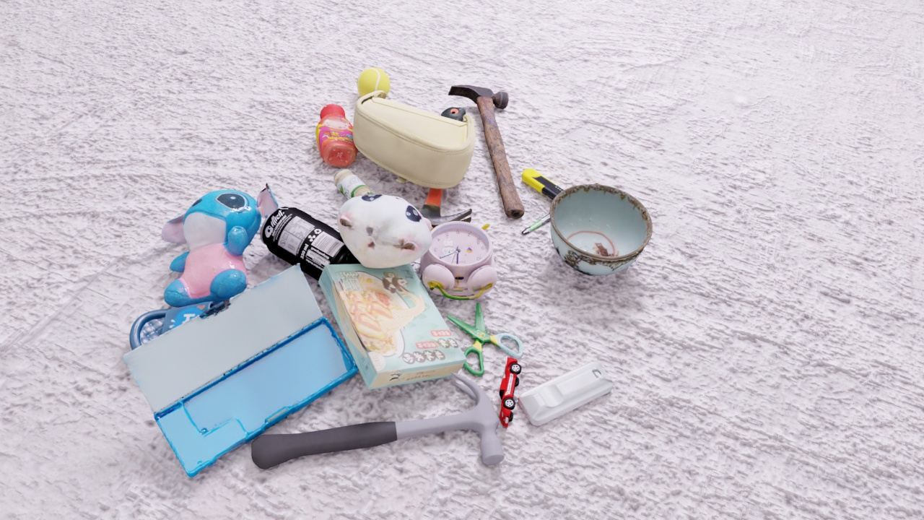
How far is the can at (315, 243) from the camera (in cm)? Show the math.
Edges: (274, 211), (358, 263)
Actual size across the line of sight ≈ 15.1 cm
Size in pixels = √((358 − 274)² + (263 − 211)²) = 99 px
Focal length ≈ 660 px
Distance from the camera = focal length × actual size / size in pixels = 660 × 15.1 / 99 = 100.7 cm
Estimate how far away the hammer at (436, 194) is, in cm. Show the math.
Edges: (443, 111), (450, 221)
Actual size across the line of sight ≈ 19.8 cm
Size in pixels = √((450 − 443)² + (221 − 111)²) = 110 px
Distance from the camera = focal length × actual size / size in pixels = 660 × 19.8 / 110 = 118.8 cm
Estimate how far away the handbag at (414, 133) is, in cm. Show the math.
Edges: (352, 124), (473, 153)
Actual size across the line of sight ≈ 21.6 cm
Size in pixels = √((473 − 352)² + (153 − 124)²) = 124 px
Distance from the camera = focal length × actual size / size in pixels = 660 × 21.6 / 124 = 115.0 cm
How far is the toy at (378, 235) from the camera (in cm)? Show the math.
Edges: (338, 230), (431, 230)
Actual size across the line of sight ≈ 13.6 cm
Size in pixels = 431 − 338 = 93 px
Distance from the camera = focal length × actual size / size in pixels = 660 × 13.6 / 93 = 96.5 cm
